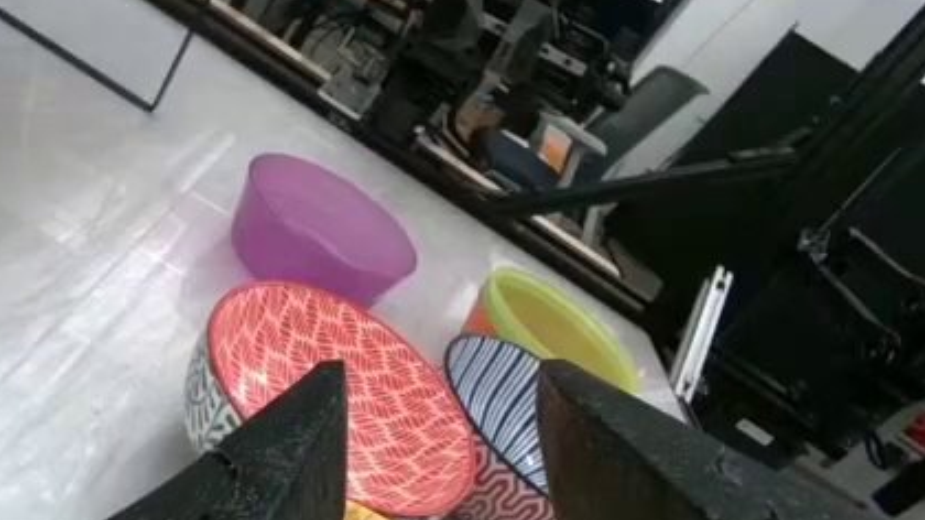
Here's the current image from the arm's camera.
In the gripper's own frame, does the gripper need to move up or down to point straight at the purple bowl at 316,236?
You'd move down.
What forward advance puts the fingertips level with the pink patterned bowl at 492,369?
About 0.260 m, forward only.
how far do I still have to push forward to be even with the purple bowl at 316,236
Around 0.297 m forward.
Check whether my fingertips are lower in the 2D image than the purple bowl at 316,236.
Yes.
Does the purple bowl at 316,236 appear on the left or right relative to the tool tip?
The answer is left.
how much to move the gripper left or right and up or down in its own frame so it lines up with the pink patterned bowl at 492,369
Shift 0.053 m right and 0.133 m down.
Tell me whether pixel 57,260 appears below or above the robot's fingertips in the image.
Pixel 57,260 appears above the robot's fingertips in the image.
